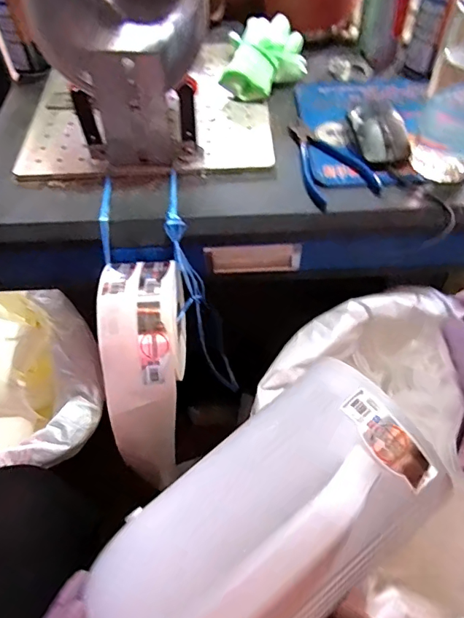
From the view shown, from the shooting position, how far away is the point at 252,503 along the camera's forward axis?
385mm

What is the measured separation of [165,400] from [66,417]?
0.242 m

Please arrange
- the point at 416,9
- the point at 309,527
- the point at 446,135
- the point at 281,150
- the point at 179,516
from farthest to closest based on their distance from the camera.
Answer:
1. the point at 416,9
2. the point at 281,150
3. the point at 446,135
4. the point at 179,516
5. the point at 309,527

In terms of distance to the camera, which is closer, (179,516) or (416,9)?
(179,516)

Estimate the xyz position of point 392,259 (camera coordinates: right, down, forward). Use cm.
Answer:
(18.3, -5.7, 53.8)

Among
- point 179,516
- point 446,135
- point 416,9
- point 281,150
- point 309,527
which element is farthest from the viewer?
point 416,9

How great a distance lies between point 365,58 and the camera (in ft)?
2.187

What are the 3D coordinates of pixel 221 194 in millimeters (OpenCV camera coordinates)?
(-12, -125, 517)

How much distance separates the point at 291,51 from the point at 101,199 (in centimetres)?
33.3

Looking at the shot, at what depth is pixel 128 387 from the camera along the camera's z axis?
0.466m

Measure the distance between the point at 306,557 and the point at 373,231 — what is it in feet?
1.112

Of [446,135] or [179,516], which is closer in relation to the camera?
[179,516]

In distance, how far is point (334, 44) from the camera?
2.326 feet

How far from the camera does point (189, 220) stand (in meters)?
0.492

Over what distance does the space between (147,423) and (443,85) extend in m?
0.451

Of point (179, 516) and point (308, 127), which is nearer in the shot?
point (179, 516)

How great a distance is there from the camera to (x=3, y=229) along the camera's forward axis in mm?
488

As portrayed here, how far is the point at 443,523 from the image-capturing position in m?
0.506

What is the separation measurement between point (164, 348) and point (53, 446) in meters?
0.294

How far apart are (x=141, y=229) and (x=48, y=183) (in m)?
0.123

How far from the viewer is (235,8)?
0.766 metres

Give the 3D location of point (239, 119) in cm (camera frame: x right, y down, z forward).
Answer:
(1.0, -23.6, 58.4)

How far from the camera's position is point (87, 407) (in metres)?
0.672
